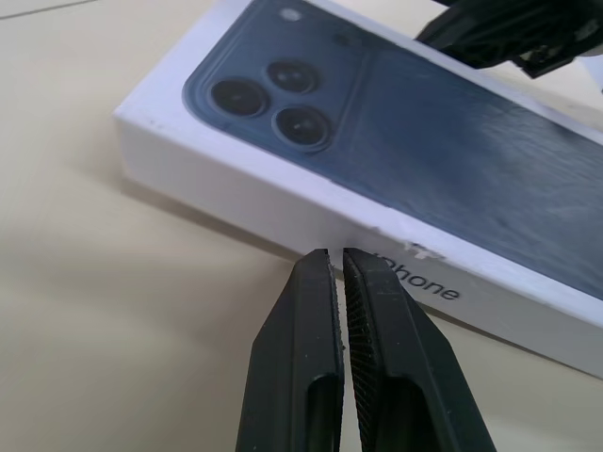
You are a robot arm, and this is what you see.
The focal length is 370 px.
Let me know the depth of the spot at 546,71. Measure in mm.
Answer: Roughly 176 mm
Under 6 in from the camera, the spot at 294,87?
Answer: Yes
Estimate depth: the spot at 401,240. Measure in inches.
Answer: Roughly 3.5 in
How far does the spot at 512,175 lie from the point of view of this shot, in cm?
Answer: Roughly 11.6 cm
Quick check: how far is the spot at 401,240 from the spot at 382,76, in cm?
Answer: Roughly 6.3 cm
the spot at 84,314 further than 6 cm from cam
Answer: Yes
